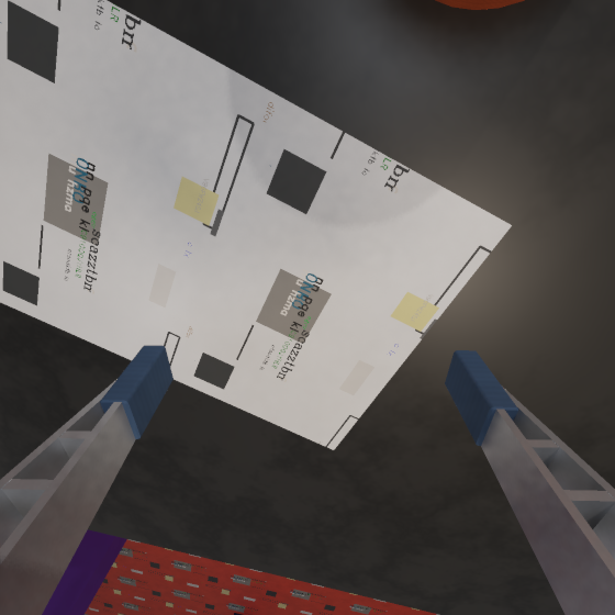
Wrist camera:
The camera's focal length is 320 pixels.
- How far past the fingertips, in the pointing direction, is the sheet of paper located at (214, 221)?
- Approximately 0.104 meters
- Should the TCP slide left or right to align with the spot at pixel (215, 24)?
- Left
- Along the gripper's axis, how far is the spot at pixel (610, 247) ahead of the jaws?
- Approximately 0.082 meters
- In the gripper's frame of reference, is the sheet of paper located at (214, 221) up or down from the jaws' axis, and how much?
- 0.025 meters up
